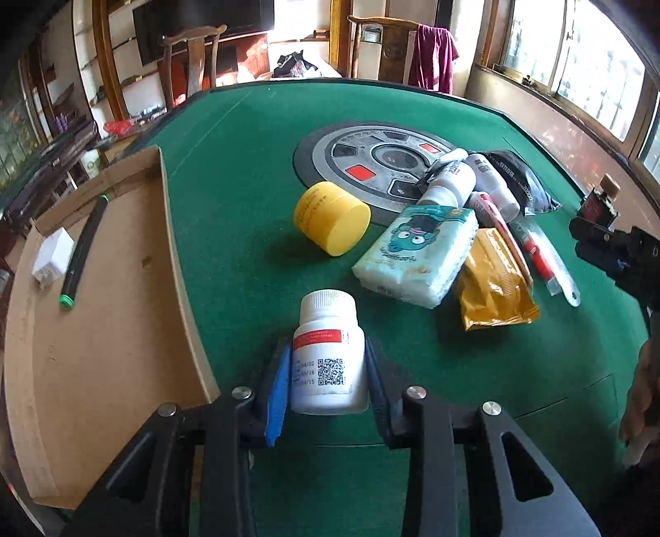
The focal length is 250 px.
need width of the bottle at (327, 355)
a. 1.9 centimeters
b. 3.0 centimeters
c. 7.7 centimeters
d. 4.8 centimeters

b

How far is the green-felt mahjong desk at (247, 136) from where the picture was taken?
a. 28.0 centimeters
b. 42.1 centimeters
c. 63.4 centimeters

a

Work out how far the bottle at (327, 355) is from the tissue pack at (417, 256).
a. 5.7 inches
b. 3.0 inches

b

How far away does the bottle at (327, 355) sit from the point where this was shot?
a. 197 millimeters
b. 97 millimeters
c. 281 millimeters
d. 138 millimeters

b

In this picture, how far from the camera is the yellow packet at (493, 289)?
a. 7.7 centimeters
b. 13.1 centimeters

b

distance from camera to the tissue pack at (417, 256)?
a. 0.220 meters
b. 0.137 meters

b

